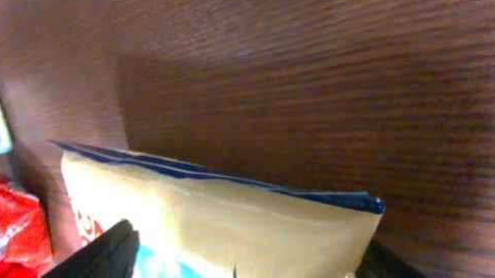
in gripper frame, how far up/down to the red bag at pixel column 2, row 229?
Down: 10.7 centimetres.
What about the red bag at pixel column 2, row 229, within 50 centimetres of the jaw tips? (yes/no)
Yes.
